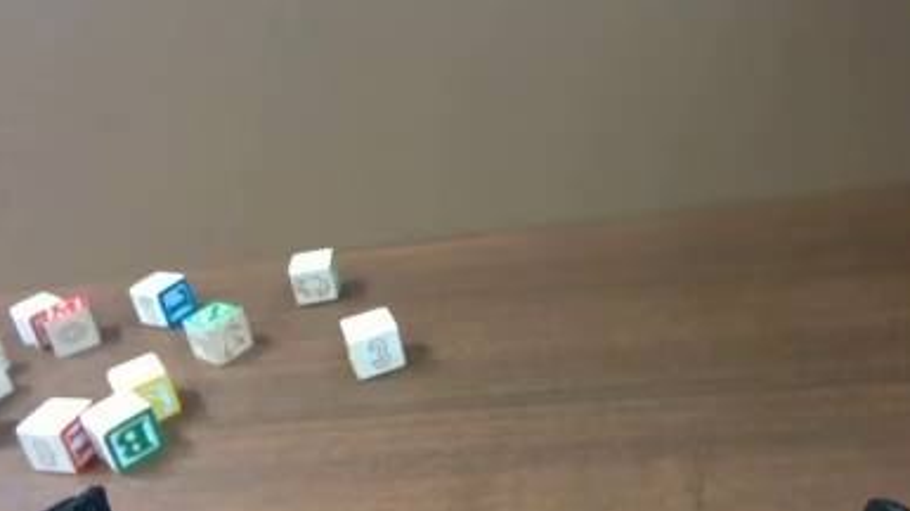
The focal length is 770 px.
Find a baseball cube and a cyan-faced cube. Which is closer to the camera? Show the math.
Baseball cube: at (50, 431), depth ≈ 41.2 cm
Cyan-faced cube: at (218, 334), depth ≈ 50.9 cm
Compare the depths: 41.2 < 50.9
Answer: baseball cube
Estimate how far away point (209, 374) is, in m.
0.504
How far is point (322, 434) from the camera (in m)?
0.429
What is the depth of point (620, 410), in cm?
41.3
